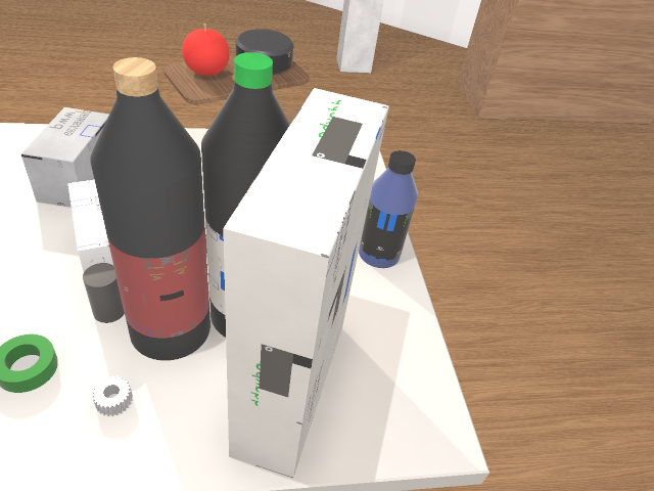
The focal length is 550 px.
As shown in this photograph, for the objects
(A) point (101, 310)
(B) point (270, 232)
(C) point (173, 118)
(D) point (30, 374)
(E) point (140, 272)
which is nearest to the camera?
(B) point (270, 232)

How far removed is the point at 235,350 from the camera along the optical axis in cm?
39.4

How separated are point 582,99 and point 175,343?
2286mm

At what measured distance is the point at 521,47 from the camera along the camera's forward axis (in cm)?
213.0

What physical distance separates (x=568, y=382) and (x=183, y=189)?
1266mm

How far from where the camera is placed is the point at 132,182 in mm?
422

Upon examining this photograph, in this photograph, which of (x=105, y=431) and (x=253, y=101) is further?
(x=105, y=431)

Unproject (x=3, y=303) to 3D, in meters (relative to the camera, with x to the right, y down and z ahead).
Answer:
(-0.363, 0.065, 0.613)

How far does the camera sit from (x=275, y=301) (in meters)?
0.35

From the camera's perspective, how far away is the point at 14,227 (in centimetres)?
69.9

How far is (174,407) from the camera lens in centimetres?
54.5

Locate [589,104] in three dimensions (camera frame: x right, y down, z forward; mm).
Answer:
(1133, -607, 2358)

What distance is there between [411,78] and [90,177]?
206.1 centimetres

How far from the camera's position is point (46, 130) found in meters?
0.72

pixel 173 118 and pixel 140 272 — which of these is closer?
pixel 173 118

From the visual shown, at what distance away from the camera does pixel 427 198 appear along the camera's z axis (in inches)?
74.36

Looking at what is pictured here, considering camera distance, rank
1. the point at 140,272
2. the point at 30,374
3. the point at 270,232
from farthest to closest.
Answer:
the point at 30,374
the point at 140,272
the point at 270,232

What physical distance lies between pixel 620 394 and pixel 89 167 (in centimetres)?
134.1

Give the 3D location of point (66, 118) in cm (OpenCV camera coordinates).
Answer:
(-35.8, -17.5, 75.1)

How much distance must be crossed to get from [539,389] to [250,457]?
1.07 meters

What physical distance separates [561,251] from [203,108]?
141.5 centimetres

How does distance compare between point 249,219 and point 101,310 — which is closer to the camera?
point 249,219

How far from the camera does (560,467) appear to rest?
4.017 ft
